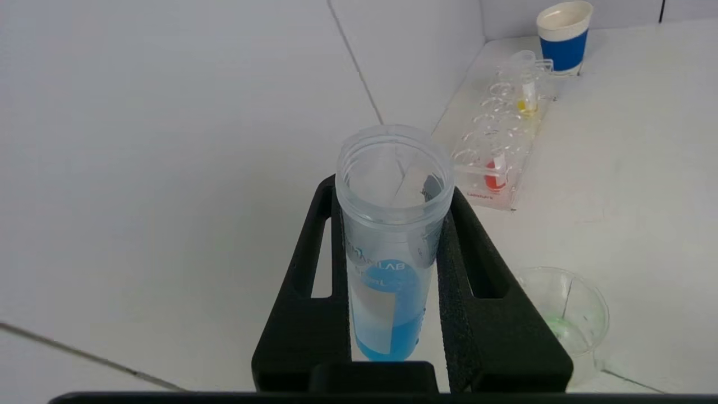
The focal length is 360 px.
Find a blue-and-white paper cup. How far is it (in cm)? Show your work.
Position in the image: (564, 18)
Edges: (537, 30), (585, 40)
Span in the image = √((585 − 537)² + (40 − 30)²) = 49 px
Actual span ≈ 7.8 cm
Depth = focal length × actual span / span in the image = 360 × 7.8 / 49 = 57.3 cm
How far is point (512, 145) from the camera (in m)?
0.536
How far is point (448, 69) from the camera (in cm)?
66.8
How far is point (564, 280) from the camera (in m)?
0.421
